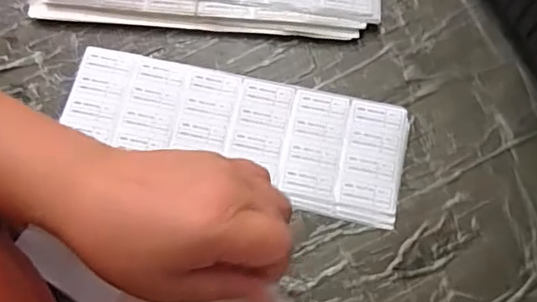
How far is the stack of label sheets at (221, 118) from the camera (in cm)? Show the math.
Edge pixels: (65, 102), (402, 171)
Physical span ≈ 25.7 cm
Apparent span = √((402 - 65)² + (171 - 102)²) = 344 px
Focal length ≈ 550 px
Distance = focal length × physical span / apparent span = 550 × 25.7 / 344 = 41.1 cm
